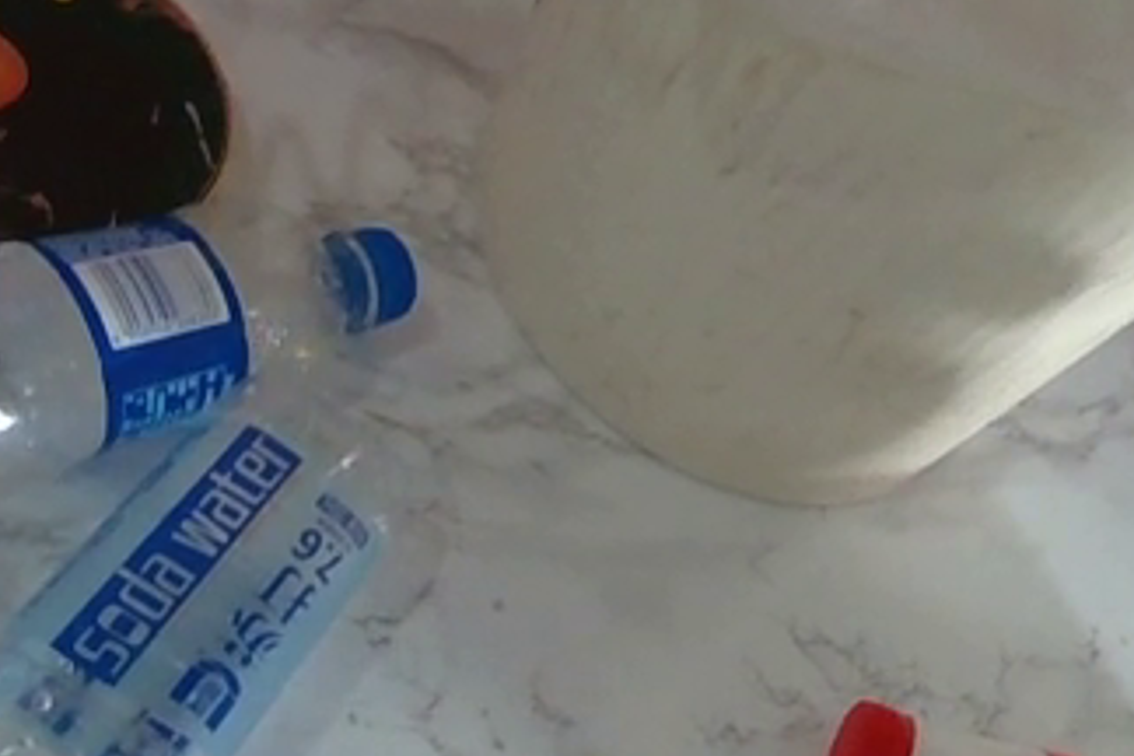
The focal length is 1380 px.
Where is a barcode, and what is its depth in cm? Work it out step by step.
Location: (152, 292)
Edges: (95, 307), (214, 276)
Size in the image = √((214 − 95)² + (307 − 276)²) = 123 px
Actual size ≈ 3.1 cm
Distance = focal length × actual size ÷ size in the image = 1380 × 3.1 ÷ 123 = 34.8 cm
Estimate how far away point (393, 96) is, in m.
0.50
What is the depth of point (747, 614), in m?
0.46
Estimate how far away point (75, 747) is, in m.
0.28
